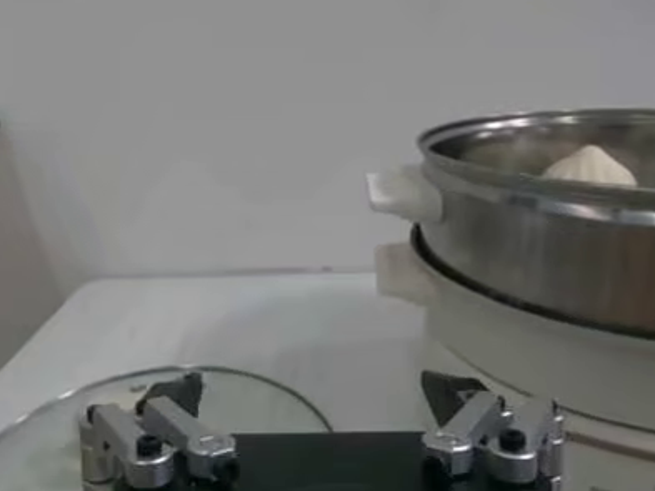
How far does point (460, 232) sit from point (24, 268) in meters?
0.648

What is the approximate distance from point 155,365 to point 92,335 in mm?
108

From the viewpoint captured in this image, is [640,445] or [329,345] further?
[329,345]

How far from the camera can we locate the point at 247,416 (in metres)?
0.448

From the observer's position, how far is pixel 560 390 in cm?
31.0

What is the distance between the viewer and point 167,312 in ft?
2.078

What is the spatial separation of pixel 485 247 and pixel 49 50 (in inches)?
23.06

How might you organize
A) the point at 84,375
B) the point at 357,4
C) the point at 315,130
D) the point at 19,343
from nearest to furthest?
1. the point at 84,375
2. the point at 357,4
3. the point at 315,130
4. the point at 19,343

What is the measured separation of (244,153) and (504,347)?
44.9 cm

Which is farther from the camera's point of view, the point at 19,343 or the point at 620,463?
the point at 19,343

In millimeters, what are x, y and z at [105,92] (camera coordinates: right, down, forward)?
(-274, -189, 658)

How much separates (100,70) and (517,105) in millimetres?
502

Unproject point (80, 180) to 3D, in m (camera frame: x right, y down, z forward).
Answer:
(-0.324, -0.085, 0.695)

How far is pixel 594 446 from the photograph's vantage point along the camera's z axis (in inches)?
12.08

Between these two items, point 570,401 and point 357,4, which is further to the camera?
point 357,4

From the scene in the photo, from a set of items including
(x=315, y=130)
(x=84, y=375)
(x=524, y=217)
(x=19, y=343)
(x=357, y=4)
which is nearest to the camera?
(x=524, y=217)

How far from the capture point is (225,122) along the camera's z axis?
671 mm

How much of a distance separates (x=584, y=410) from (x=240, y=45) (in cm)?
52.5

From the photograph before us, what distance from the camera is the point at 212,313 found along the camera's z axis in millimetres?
627

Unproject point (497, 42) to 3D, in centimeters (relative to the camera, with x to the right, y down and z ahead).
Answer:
(19.1, -23.0, 63.9)

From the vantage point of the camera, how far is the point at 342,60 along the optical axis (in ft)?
2.122

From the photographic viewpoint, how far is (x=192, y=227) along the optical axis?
71.7cm

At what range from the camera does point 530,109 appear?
0.664 meters
